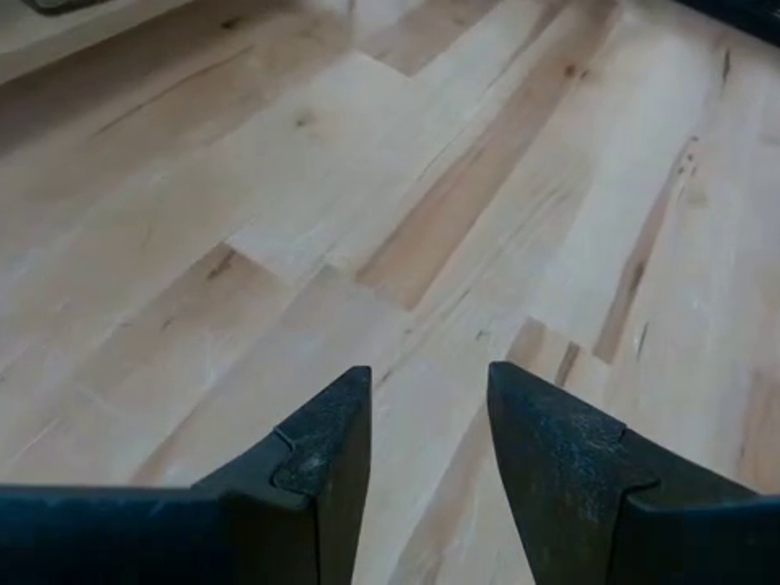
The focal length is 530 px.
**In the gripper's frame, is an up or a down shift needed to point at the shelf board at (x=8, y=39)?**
Move up.

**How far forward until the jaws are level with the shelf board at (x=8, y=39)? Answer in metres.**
Still 0.140 m.

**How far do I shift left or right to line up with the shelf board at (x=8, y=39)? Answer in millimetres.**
Estimate: 162 mm to the left.

